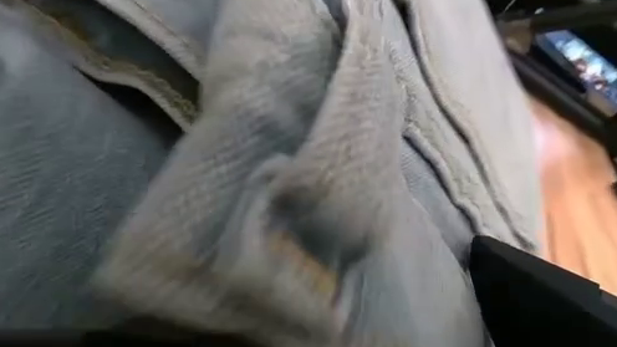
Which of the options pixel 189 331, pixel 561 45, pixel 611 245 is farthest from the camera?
pixel 561 45

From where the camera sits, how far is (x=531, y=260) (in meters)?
0.080

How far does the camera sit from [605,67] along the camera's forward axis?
1.829 ft

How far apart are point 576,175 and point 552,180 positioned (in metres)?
0.060

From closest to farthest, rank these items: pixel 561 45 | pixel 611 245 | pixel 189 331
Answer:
pixel 189 331 → pixel 611 245 → pixel 561 45

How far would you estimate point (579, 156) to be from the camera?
0.432m

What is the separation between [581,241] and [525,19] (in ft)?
0.979

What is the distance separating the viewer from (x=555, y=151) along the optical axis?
0.404 meters

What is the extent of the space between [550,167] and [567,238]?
0.314 ft

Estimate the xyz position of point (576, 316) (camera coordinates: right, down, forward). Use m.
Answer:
(0.043, 0.023, 0.060)

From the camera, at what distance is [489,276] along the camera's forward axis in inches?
3.52

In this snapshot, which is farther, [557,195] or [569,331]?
[557,195]

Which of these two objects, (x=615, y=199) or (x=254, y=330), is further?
(x=615, y=199)

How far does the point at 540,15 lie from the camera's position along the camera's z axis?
47.1cm

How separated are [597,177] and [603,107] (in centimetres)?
14.5

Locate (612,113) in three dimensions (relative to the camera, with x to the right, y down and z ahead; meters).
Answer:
(0.393, -0.077, 0.493)

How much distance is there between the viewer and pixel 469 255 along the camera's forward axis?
0.102 metres

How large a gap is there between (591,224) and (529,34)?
0.262 metres

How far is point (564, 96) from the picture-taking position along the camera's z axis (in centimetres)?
48.0

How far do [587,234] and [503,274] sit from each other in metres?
0.308

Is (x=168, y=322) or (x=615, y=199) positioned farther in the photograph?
(x=615, y=199)

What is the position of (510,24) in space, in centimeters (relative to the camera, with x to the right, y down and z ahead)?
(24.7, -18.2, 47.8)

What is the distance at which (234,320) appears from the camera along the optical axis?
64 millimetres
